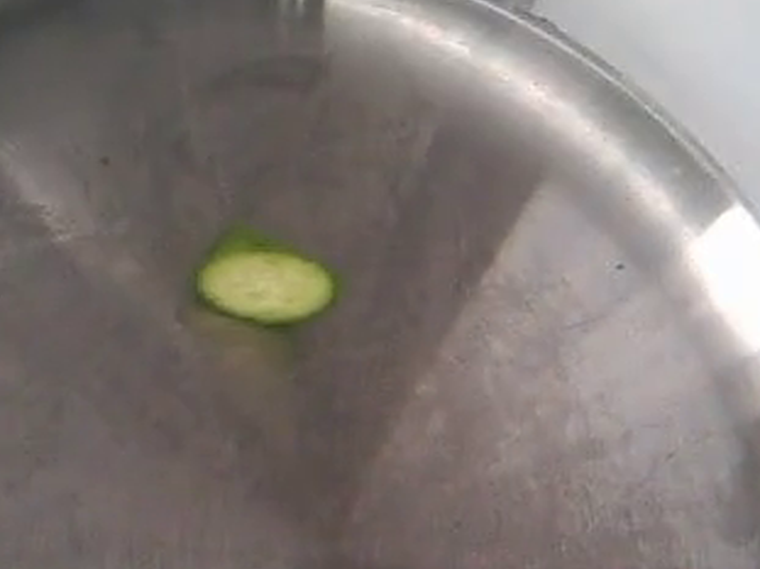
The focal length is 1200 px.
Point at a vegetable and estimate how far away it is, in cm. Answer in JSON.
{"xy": [257, 282], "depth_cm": 23.7}
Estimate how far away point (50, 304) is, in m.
0.23
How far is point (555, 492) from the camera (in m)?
0.26
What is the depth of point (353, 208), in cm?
26.1
